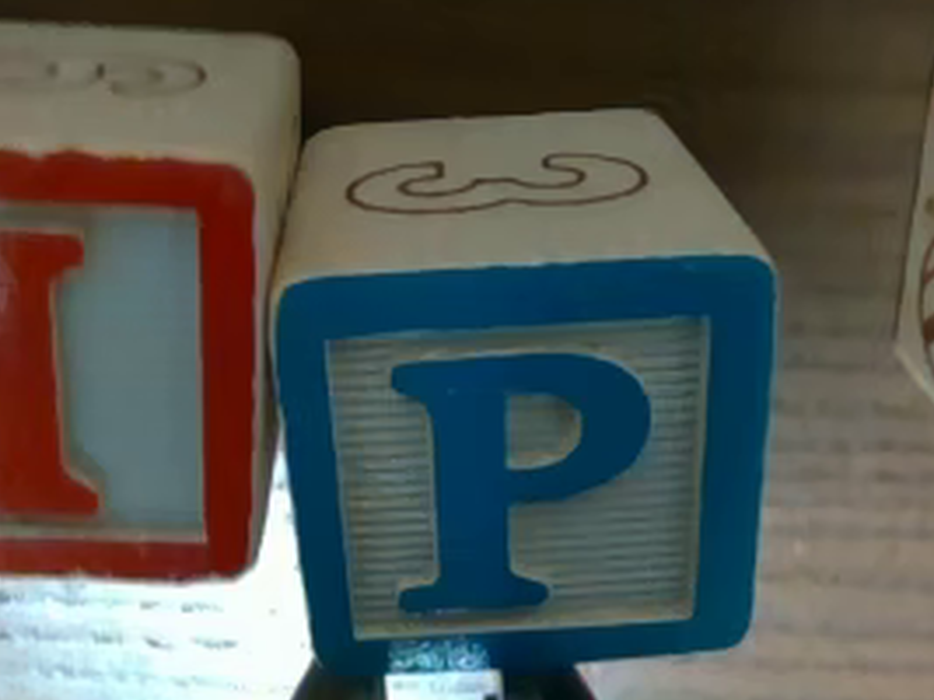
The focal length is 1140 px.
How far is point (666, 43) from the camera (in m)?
0.090
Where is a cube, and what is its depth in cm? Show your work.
Pixel: (526, 285)
Endpoints: (279, 400), (769, 381)
Size in pixels = sqrt((769 - 279)**2 + (400 - 381)**2) = 490 px
True size ~ 2.9 cm
Distance from the camera = focal length * true size / size in pixels = 1140 * 2.9 / 490 = 6.7 cm
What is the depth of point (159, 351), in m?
0.067
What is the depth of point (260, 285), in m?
0.066
